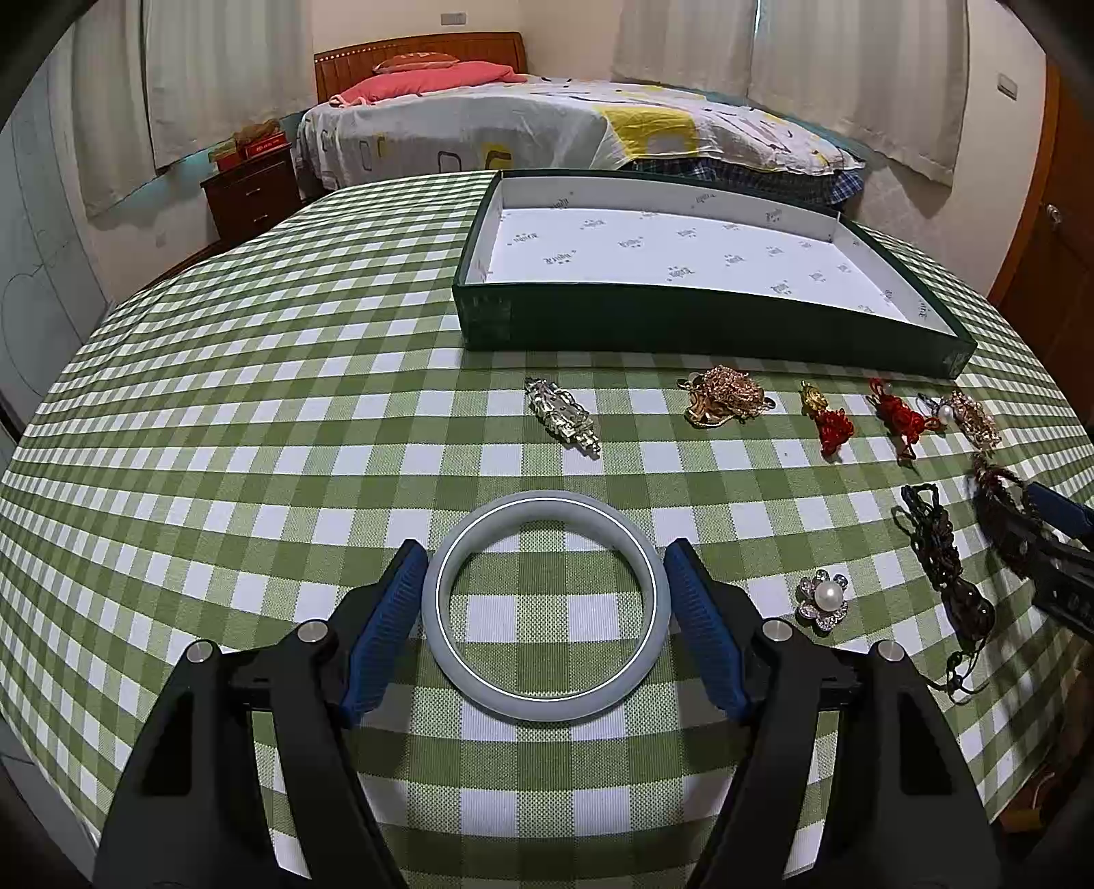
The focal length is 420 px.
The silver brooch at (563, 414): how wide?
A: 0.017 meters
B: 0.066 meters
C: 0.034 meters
A
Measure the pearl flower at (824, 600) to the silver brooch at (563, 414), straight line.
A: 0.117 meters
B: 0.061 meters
A
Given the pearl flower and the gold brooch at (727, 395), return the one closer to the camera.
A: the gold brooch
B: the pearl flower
B
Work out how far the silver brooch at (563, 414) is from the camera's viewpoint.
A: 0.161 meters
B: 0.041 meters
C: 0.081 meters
A
